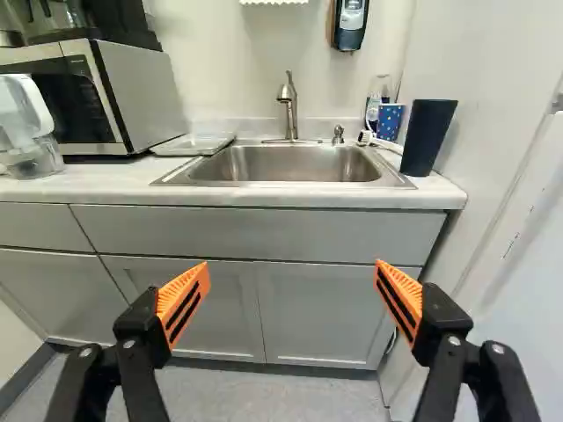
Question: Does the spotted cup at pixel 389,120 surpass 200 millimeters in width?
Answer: no

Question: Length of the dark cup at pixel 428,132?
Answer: 167 millimeters

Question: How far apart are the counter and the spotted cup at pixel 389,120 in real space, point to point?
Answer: 902 millimeters

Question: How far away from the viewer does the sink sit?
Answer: 885 millimeters

